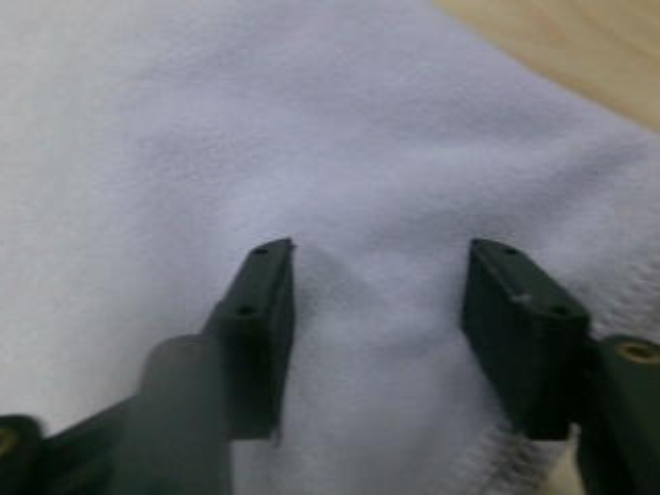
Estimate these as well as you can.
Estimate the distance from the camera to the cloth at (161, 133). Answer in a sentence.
I'd estimate 15.4 cm.
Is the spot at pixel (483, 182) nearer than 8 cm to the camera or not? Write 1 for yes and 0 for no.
0
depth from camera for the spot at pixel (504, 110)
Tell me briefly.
11.7 cm, roughly.
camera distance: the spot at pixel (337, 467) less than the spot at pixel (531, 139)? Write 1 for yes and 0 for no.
1
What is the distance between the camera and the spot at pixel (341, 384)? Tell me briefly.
Roughly 9.3 cm.
